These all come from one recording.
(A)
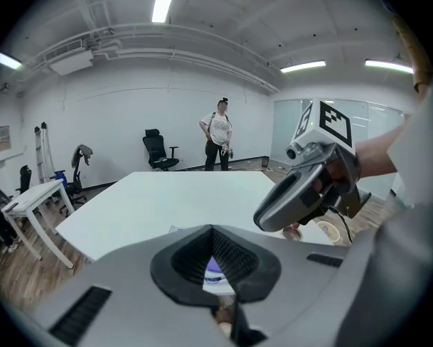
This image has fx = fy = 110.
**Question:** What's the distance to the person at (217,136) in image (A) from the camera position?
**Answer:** ~194 centimetres

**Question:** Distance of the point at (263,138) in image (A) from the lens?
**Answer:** ~399 centimetres

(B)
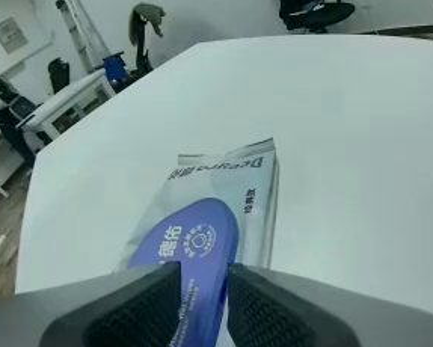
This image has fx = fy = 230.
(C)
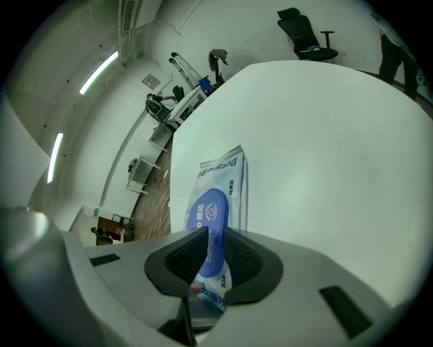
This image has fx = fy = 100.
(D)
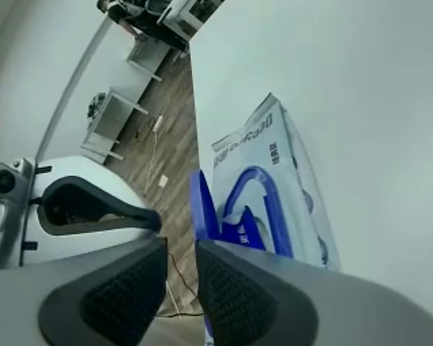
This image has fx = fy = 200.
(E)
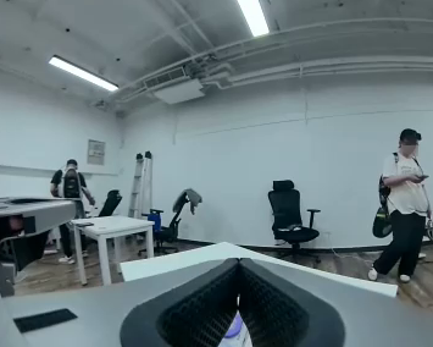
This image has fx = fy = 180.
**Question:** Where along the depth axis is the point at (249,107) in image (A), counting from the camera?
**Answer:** ~319 centimetres

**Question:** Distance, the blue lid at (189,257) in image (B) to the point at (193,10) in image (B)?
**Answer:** ~269 centimetres

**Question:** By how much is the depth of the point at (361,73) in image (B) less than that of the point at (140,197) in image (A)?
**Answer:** 12 centimetres

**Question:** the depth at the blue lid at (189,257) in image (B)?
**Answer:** ~14 centimetres

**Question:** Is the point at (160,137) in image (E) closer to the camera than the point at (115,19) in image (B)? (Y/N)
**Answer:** N

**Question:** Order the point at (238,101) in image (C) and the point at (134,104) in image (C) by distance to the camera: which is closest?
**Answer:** the point at (238,101) in image (C)

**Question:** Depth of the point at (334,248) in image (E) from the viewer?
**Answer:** ~223 centimetres

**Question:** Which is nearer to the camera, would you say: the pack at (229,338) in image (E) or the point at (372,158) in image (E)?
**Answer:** the pack at (229,338) in image (E)

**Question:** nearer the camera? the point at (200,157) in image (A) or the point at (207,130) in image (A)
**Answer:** the point at (207,130) in image (A)

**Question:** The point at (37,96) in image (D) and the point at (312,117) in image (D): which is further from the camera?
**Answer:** the point at (37,96) in image (D)

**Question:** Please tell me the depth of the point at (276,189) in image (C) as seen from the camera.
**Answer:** ~12 centimetres

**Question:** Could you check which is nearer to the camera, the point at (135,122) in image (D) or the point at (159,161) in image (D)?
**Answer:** the point at (159,161) in image (D)

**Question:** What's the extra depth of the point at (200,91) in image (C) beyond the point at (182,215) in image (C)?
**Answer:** ~90 centimetres

